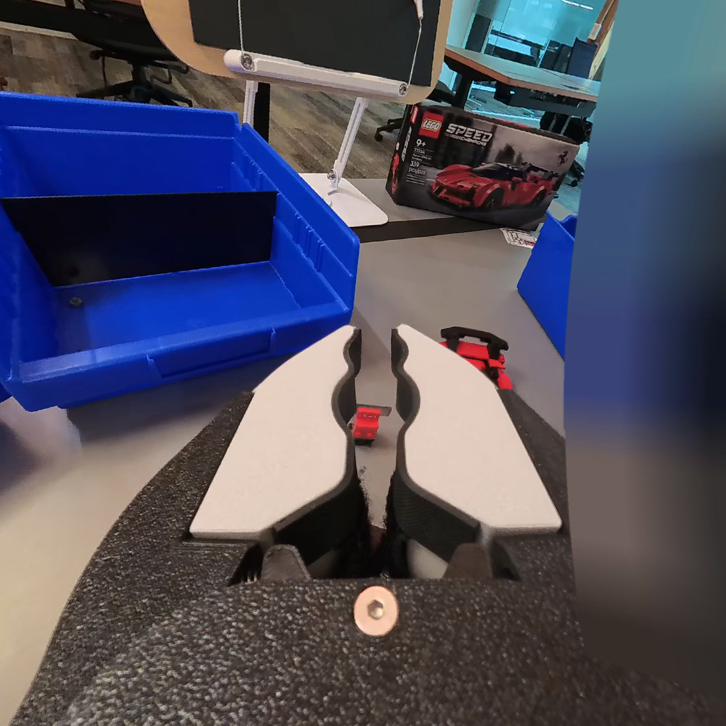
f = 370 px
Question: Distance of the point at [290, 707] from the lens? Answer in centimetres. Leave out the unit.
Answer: 4

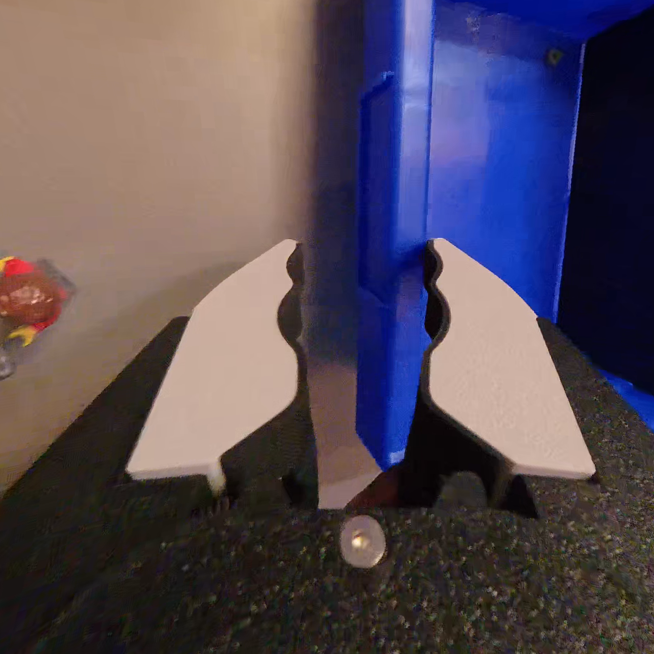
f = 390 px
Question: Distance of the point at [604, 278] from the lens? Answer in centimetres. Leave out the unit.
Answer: 20

